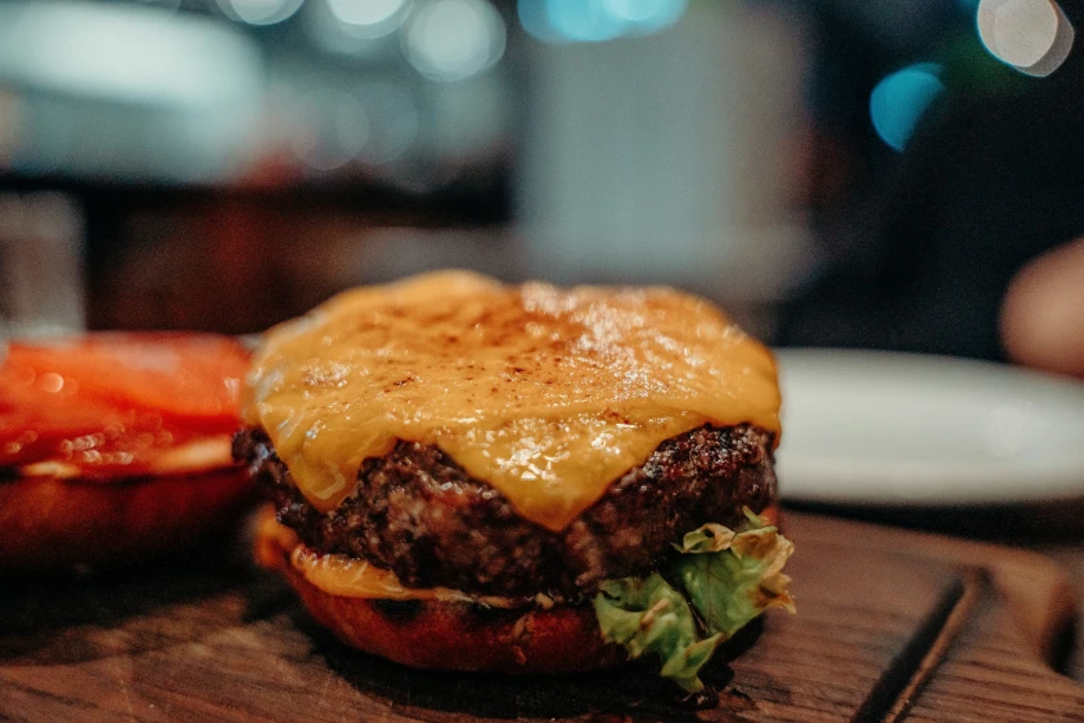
The depth of the green lettuce leaf @ column 705, row 589 is 23.2 centimetres.
The range from the camera to the toasted burger bun @ column 450, row 622 is 23.3 centimetres.
The beef patty lies at roughly 22.6 centimetres from the camera.
Seen from the camera, the surface at column 936, row 520 lies at a depth of 34.5 centimetres.
The depth of the cheeseburger is 22.2 centimetres.
Measured from the camera, the melted cheddar cheese is 24.3 centimetres away.
When the surface at column 180, row 414 and the surface at column 350, row 449 are compared by camera distance, the farther is the surface at column 180, row 414.
